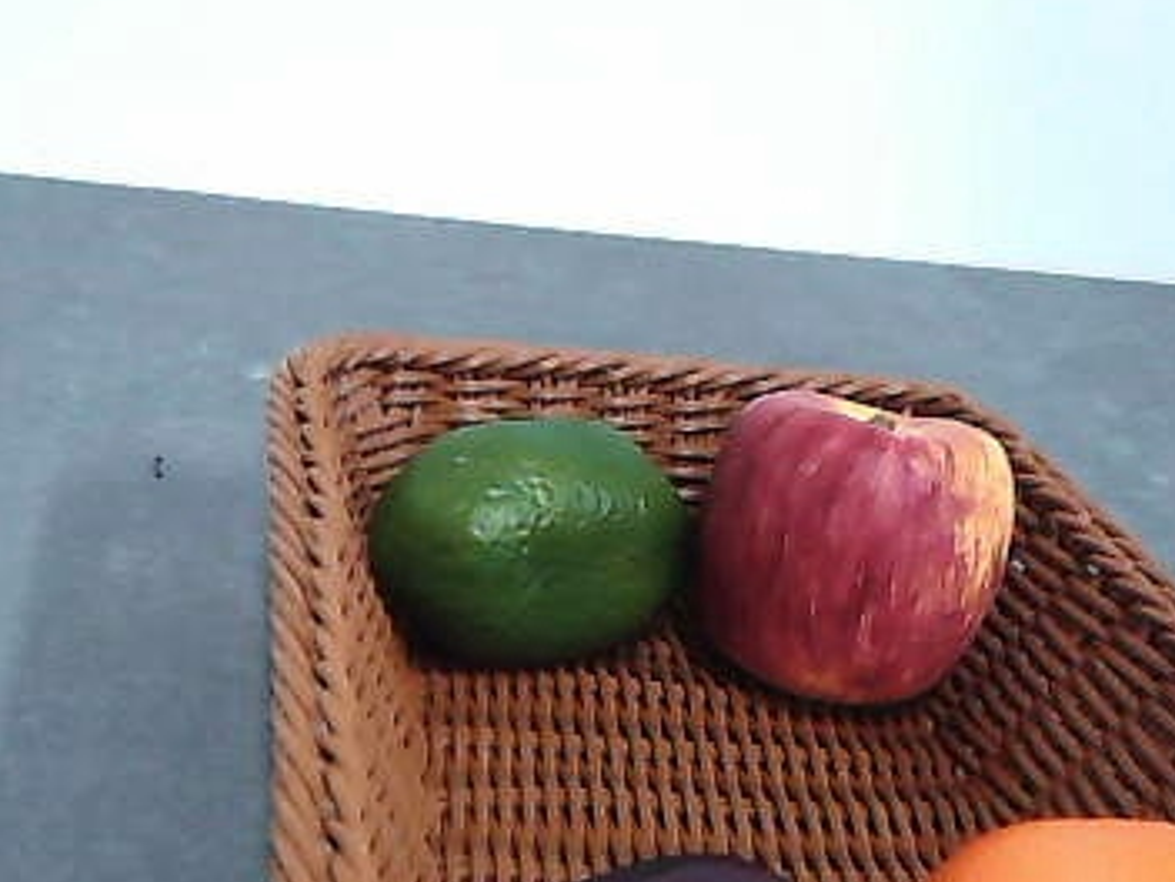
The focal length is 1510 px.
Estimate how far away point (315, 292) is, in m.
0.616
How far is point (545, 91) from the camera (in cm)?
69.6
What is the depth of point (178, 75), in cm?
67.9
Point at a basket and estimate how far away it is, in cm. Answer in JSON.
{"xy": [448, 793], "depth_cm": 32.6}
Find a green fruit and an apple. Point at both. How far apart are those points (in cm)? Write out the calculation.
Green fruit: pixel (532, 536), depth ~ 33.9 cm
Apple: pixel (856, 519), depth ~ 33.3 cm
Gap in the image plane ~ 7.1 cm
Depth gap = 33.9 - 33.3 = 0.6 cm
Distance = sqrt(gap in the image plane**2 + depth gap**2) = sqrt(7.1**2 + 0.6**2) = 7.1 cm
